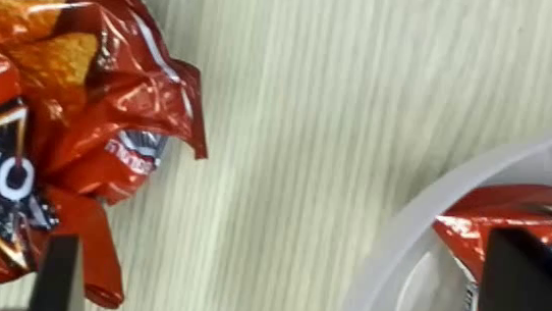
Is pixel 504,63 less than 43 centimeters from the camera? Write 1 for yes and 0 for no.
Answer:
1
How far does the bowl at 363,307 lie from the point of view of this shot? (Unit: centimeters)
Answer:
26.0 centimeters.
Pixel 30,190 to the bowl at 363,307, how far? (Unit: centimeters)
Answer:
12.1 centimeters.
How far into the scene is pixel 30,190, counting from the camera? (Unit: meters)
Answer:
0.252 meters.
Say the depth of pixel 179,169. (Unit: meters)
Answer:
0.324 meters.
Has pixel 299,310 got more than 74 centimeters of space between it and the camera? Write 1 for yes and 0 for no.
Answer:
0
